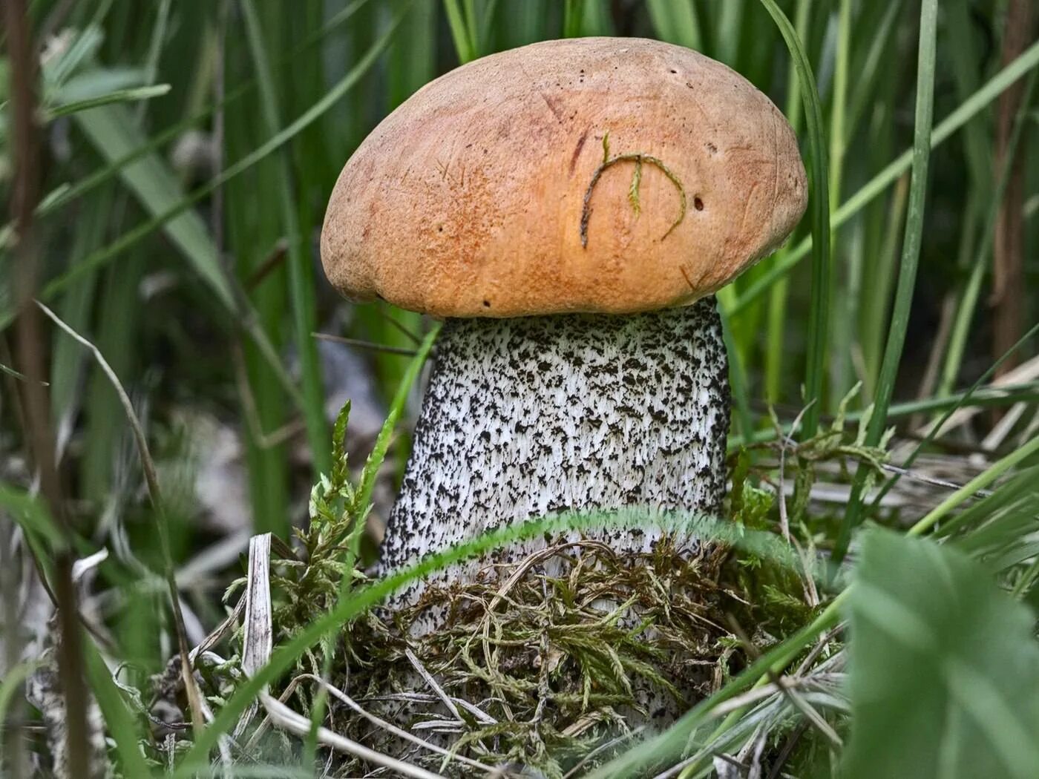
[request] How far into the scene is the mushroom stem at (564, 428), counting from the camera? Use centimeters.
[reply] ~32.1 cm.
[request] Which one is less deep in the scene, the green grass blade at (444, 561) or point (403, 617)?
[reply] The green grass blade at (444, 561).
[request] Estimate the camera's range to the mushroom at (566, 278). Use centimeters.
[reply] ~28.8 cm.
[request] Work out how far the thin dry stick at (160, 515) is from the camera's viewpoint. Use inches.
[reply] ~12.0 in.
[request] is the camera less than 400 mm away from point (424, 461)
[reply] Yes.
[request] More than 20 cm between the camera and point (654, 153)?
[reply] Yes.
